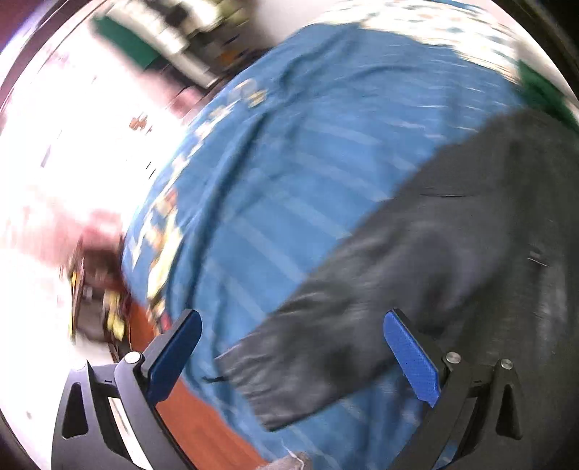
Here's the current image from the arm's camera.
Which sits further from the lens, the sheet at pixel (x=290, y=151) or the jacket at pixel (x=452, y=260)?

sheet

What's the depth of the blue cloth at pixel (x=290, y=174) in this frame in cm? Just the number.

29.3

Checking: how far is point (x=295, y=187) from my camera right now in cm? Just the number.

28.4

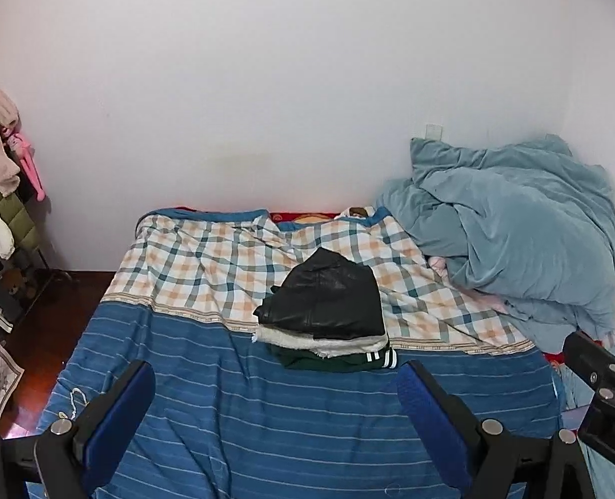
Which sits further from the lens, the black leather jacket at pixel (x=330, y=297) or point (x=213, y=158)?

point (x=213, y=158)

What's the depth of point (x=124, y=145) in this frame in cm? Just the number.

117.6

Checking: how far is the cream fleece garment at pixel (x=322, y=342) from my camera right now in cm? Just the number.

69.5

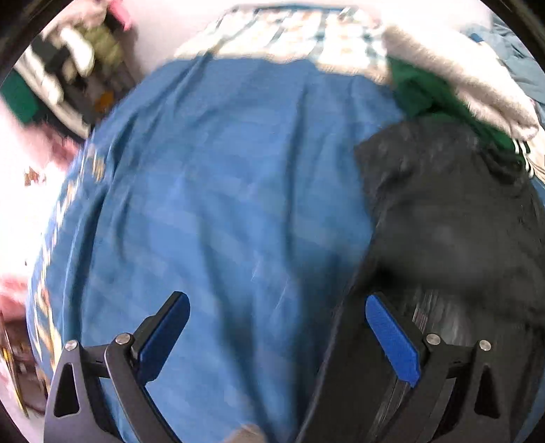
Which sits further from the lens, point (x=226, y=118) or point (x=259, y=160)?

point (x=226, y=118)

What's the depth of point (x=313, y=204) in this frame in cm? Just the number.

22.6

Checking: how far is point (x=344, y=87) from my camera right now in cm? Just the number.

30.6

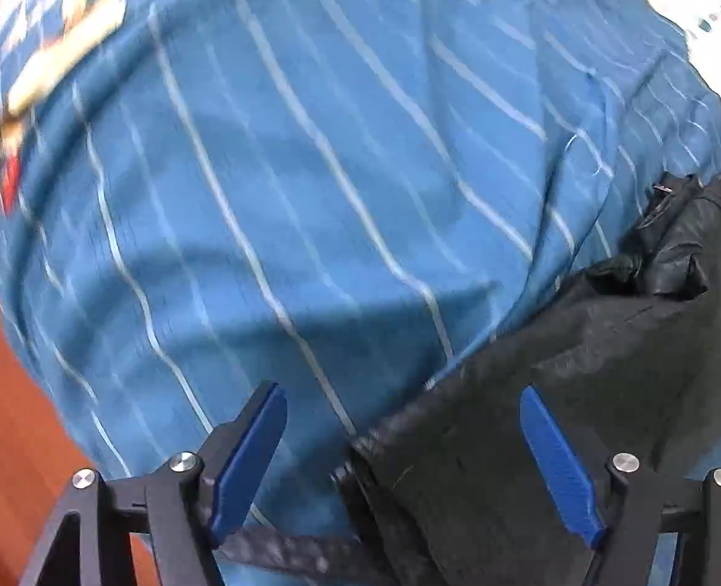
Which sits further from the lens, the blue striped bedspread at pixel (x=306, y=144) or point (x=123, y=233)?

blue striped bedspread at pixel (x=306, y=144)

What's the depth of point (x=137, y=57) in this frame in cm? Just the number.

17.7

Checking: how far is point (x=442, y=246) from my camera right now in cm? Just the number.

20.0

